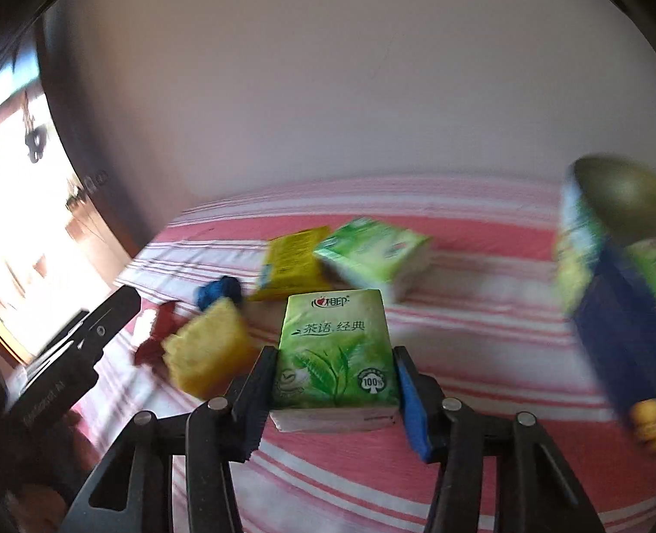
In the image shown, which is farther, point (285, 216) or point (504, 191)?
point (285, 216)

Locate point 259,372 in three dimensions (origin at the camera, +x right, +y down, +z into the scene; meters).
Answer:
(-0.025, 0.039, 0.091)

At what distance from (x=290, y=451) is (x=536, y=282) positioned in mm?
187

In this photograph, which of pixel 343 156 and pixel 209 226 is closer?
pixel 343 156

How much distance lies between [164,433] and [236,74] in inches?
16.34

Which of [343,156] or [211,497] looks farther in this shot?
[343,156]

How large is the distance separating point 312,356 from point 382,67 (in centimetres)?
29.7

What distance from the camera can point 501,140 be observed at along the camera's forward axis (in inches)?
9.02

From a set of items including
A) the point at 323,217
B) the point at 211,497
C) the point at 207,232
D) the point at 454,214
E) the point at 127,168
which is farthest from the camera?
the point at 127,168

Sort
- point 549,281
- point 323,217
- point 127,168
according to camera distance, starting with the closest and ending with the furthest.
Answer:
1. point 549,281
2. point 323,217
3. point 127,168

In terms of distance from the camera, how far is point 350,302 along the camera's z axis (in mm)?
124

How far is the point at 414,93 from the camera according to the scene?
9.46 inches

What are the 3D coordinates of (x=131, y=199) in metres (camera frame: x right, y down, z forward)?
(-0.621, -0.224, 0.659)

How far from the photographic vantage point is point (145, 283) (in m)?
0.33

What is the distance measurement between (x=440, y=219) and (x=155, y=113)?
0.56 metres

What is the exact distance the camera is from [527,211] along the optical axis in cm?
19.6

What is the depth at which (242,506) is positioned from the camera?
0.308 feet

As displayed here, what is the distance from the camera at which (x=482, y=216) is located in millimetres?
210

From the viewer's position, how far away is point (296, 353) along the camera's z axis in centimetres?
10.5

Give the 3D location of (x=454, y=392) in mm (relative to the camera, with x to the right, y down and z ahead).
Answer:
(65, 63, 114)

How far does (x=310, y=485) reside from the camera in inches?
3.89

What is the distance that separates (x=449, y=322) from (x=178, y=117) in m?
0.53

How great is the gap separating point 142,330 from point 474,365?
0.887 feet
